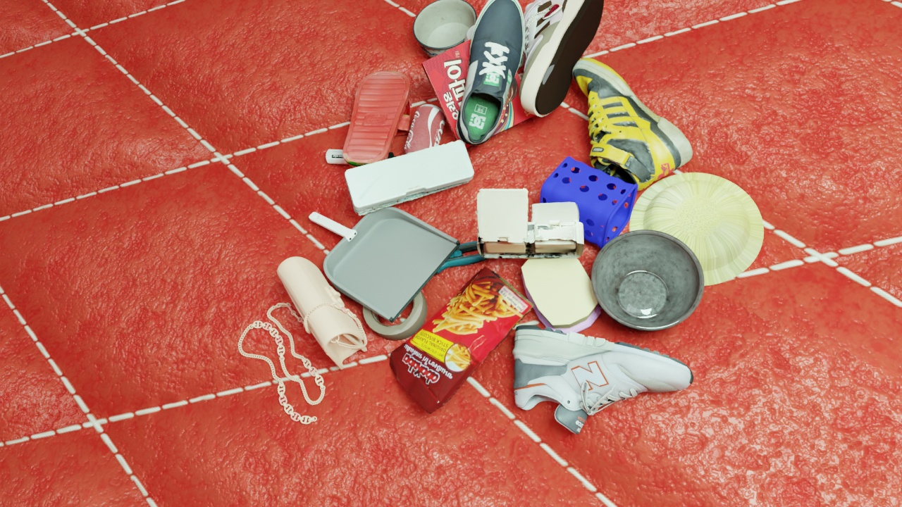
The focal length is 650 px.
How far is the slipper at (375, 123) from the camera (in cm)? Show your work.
Edge pixels: (386, 71), (365, 164)
True span parallel to the image plane ≈ 16.5 cm
Apparent span = √((386 − 365)² + (164 − 71)²) = 95 px
Depth = focal length × true span ÷ apparent span = 650 × 16.5 ÷ 95 = 112.9 cm
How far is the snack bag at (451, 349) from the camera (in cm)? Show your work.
Edge pixels: (405, 391), (512, 286)
True span parallel to the image plane ≈ 21.4 cm
Apparent span = √((512 − 405)² + (391 − 286)²) = 150 px
Depth = focal length × true span ÷ apparent span = 650 × 21.4 ÷ 150 = 92.7 cm
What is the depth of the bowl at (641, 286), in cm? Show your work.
Edge pixels: (591, 280), (703, 280)
True span parallel to the image plane ≈ 15.6 cm
Apparent span = 703 − 591 = 112 px
Depth = focal length × true span ÷ apparent span = 650 × 15.6 ÷ 112 = 90.5 cm
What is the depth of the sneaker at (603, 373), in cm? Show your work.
Edge pixels: (513, 349), (689, 385)
True span parallel to the image plane ≈ 23.7 cm
Apparent span = √((689 − 513)² + (385 − 349)²) = 180 px
Depth = focal length × true span ÷ apparent span = 650 × 23.7 ÷ 180 = 85.6 cm
